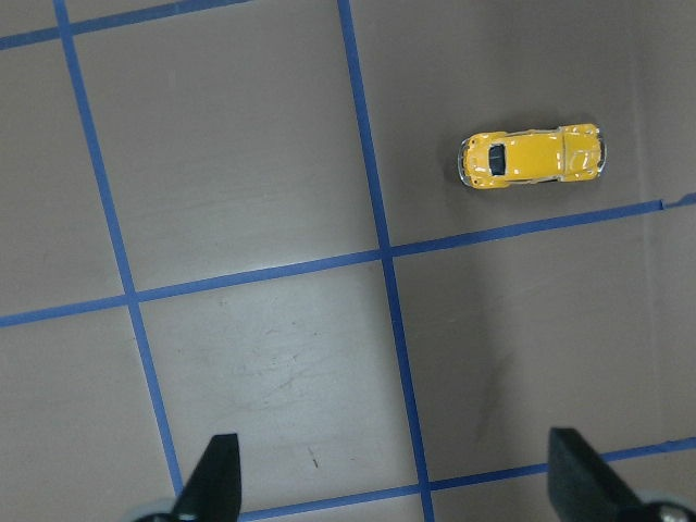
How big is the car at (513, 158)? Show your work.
True size: about 12.3 cm
Endpoints: (458, 163), (604, 150)
Apparent size = sqrt((604 - 458)^2 + (163 - 150)^2) = 147 px
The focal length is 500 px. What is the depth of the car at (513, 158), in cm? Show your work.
Depth = focal length * true size / apparent size = 500 * 12.3 / 147 = 41.8 cm
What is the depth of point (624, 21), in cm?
43.1
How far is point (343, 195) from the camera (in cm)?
45.5
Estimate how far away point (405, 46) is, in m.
0.43
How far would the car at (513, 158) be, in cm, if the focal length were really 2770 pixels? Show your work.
Depth = focal length * true size / apparent size = 2770 * 12.3 / 147 = 231.8 cm
